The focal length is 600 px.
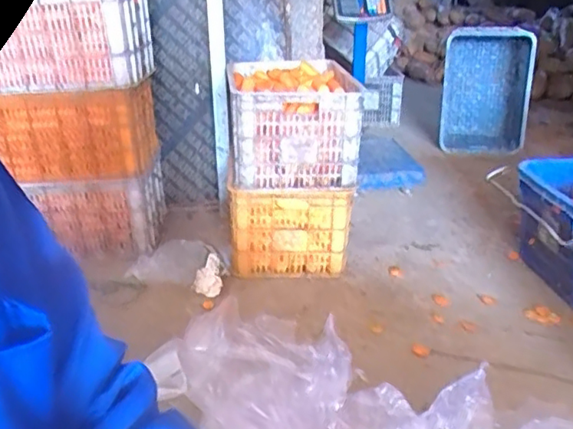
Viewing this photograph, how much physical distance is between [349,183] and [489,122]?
1.309 meters

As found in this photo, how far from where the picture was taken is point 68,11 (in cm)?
165.0

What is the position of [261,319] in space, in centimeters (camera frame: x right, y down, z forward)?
(-4.0, 16.6, 94.8)

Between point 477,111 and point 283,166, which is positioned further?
point 477,111

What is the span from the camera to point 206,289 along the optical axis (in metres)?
1.613

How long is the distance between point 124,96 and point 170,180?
0.481 metres

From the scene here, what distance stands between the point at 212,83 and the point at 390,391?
4.599ft

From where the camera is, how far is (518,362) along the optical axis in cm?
131.5

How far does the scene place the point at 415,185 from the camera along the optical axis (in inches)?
81.92

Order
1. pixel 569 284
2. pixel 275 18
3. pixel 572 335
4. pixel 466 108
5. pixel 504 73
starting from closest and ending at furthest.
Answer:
pixel 572 335
pixel 569 284
pixel 275 18
pixel 504 73
pixel 466 108

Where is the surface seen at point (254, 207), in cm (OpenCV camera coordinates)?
(-8.8, -2.0, 163.1)

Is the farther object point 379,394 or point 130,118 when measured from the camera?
point 130,118

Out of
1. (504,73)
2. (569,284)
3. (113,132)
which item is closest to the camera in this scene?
(569,284)

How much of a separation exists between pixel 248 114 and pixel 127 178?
17.79 inches

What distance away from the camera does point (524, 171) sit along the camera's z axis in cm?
168.5

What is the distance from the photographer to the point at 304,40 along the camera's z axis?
2.120m

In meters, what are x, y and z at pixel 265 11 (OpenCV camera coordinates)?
(-0.074, -0.729, 2.141)

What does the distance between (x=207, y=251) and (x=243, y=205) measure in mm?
202

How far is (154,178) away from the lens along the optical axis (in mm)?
1969

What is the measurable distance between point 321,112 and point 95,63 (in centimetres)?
65.5

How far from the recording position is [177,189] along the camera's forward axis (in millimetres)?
2137

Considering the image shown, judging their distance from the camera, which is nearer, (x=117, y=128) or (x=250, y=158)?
(x=250, y=158)

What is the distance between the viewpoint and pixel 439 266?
1775mm
